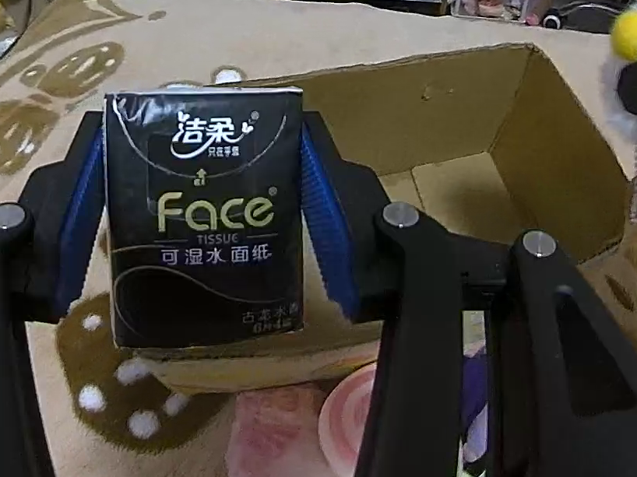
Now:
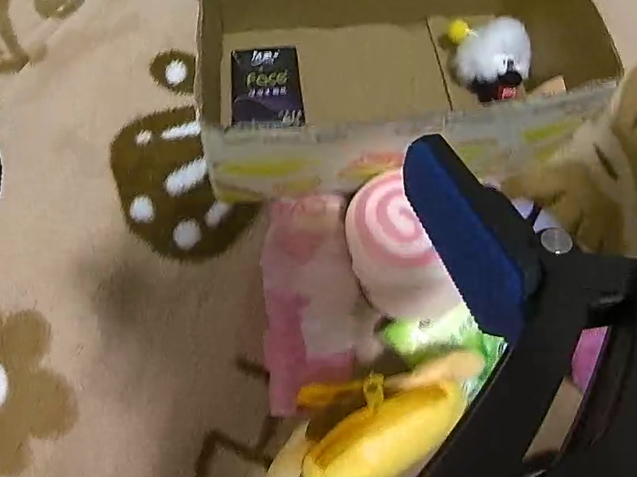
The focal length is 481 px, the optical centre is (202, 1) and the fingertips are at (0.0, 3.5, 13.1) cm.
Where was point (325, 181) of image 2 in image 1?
[296, 377]
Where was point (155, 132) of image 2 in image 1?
[104, 317]
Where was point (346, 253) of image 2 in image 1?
[321, 453]
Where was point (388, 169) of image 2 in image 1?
[370, 363]
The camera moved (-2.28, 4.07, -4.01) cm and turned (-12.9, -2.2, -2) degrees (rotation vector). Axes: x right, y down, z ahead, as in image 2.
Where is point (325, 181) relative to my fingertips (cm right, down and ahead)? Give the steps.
Match in image 1: (296, 377)
Lens distortion: too large to triangulate
Depth ≈ 25.8 cm
Right of the camera ≈ 7.1 cm
Down from the camera ≈ 10.4 cm
From the fingertips = (right, down, depth) − fingertips = (7.1, 10.4, 25.8) − (0.0, 3.5, 13.1) = (7.1, 6.9, 12.7) cm
Between the fingers? no
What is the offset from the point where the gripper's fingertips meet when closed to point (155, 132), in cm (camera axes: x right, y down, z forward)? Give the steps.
Match in image 1: (104, 317)
Lens distortion: too large to triangulate
Depth ≈ 32.7 cm
Right of the camera ≈ -3.3 cm
Down from the camera ≈ 9.2 cm
From the fingertips = (right, down, depth) − fingertips = (-3.3, 9.2, 32.7) − (0.0, 3.5, 13.1) = (-3.3, 5.7, 19.6) cm
Between the fingers? no
